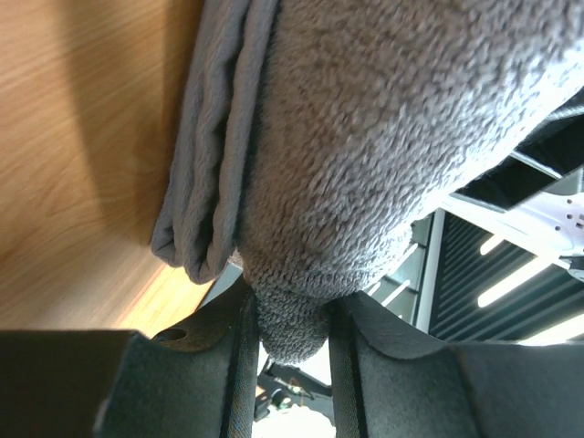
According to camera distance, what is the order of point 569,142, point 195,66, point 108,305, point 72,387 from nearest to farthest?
point 72,387 < point 195,66 < point 108,305 < point 569,142

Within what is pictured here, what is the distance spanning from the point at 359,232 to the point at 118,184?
0.186 feet

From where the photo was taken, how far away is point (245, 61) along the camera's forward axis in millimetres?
71

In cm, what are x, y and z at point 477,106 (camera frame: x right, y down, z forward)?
(3.1, -2.0, 6.1)

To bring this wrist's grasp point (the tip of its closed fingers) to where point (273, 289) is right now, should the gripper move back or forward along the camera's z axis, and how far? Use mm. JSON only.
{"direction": "back", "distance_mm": 50}

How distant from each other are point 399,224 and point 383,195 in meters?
0.011

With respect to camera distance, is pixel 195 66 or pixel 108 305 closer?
pixel 195 66

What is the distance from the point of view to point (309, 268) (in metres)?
0.090

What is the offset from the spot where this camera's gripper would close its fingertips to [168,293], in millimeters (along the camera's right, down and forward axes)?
(-57, 12, 10)

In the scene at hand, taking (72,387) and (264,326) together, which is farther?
(264,326)

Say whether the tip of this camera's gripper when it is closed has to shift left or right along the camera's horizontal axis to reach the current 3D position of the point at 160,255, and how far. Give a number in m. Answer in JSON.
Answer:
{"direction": "left", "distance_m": 0.044}

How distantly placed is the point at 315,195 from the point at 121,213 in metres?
0.050

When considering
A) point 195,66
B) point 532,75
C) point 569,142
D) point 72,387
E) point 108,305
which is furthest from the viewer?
point 569,142

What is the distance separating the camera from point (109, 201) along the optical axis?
3.20 inches

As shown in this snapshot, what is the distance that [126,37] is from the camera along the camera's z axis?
6.2 centimetres

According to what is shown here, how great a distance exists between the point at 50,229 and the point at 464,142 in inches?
3.15

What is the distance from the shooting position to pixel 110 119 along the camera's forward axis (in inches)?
2.70

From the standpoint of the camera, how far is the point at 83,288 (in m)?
0.088

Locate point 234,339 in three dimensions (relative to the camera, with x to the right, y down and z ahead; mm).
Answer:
(-13, 24, 71)

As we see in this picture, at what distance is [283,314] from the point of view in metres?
0.107

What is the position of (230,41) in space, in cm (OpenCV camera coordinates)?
(-1.4, -3.6, 7.1)

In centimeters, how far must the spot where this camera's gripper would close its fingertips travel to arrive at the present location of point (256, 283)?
5.0

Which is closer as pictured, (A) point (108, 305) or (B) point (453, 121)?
(B) point (453, 121)

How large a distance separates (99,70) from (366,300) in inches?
3.20

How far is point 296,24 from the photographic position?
0.215 ft

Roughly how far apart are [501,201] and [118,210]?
0.139 meters

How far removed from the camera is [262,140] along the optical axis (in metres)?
0.080
